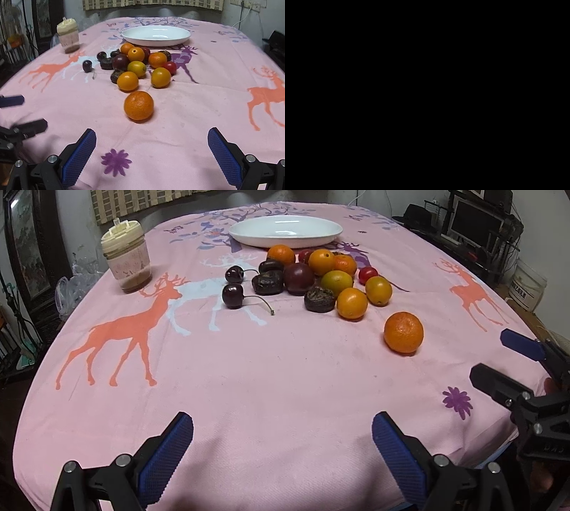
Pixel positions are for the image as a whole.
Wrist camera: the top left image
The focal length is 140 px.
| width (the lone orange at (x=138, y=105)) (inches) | 1.7 |
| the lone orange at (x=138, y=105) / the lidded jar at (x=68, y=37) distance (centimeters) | 41.5 |
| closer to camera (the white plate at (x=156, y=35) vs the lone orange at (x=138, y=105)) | lone orange |
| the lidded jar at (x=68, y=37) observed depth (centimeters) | 40.8 |
